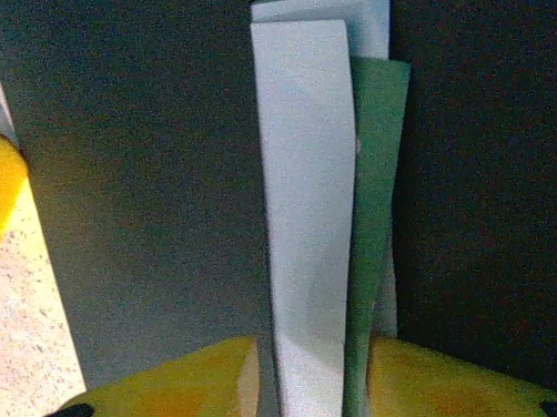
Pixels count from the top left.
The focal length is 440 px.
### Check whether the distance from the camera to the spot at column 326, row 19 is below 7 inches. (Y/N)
Y.

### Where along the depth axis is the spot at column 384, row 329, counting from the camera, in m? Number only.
0.09

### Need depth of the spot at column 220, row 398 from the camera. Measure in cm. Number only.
7

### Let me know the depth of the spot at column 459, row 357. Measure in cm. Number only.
8

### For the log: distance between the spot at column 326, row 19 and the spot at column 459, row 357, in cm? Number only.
7

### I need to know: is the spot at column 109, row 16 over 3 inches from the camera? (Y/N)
Y.

